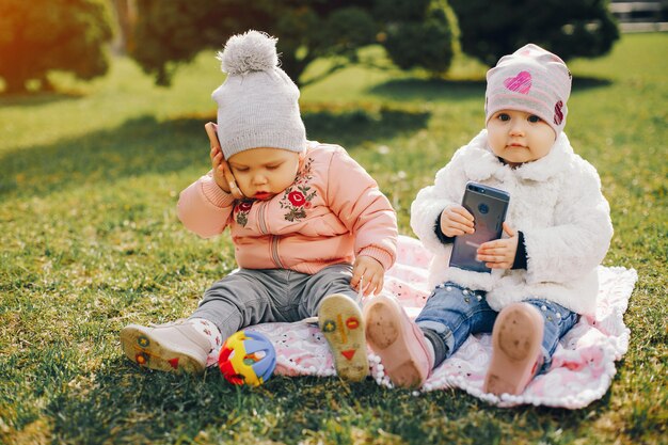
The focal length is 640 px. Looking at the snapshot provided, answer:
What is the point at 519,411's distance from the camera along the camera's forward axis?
2.05 meters

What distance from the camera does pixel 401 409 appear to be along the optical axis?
6.77 feet

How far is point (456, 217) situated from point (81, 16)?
40.8 feet

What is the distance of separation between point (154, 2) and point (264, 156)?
636 centimetres

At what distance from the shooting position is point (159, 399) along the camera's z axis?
218 cm

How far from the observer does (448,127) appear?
7.68m

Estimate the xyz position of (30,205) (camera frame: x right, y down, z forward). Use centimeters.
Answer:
(-238, -13, 501)

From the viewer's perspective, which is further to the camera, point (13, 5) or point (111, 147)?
point (13, 5)

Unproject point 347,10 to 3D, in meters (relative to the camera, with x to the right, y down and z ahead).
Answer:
(0.16, -2.49, 7.52)

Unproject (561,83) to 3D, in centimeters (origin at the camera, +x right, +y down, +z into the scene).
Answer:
(89, -54, 249)

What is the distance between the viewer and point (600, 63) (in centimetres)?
1500

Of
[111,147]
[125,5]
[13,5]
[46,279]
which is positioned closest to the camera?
[46,279]

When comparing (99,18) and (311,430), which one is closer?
(311,430)

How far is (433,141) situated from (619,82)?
6.49 m

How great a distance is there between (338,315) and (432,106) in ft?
25.7

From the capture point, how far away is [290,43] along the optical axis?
7.52 m

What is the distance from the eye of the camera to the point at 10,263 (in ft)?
11.9

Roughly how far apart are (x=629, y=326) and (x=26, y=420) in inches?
90.4

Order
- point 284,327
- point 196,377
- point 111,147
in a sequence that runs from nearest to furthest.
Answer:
point 196,377 < point 284,327 < point 111,147

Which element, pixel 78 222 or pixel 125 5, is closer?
pixel 78 222

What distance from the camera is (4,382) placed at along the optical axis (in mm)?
2371

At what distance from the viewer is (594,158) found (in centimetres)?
578

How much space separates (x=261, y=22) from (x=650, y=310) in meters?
6.22
